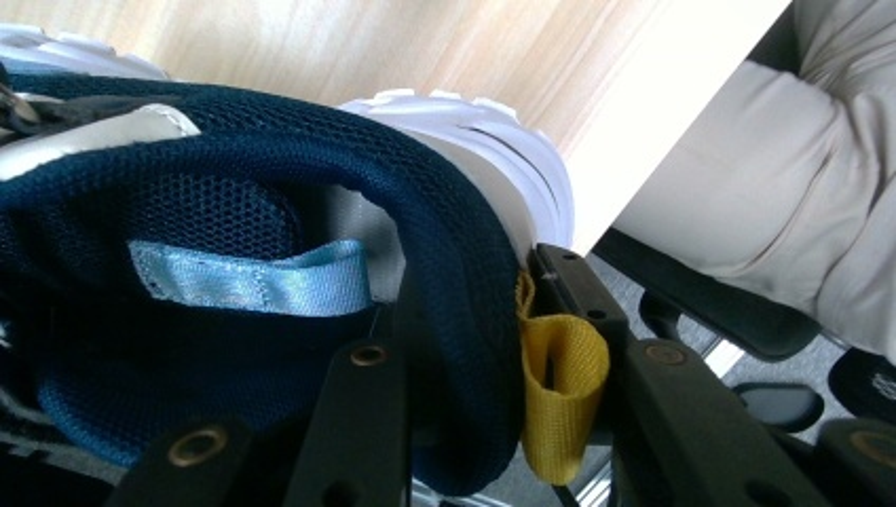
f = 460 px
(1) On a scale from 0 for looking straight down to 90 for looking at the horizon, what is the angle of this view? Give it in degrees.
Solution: Roughly 23°.
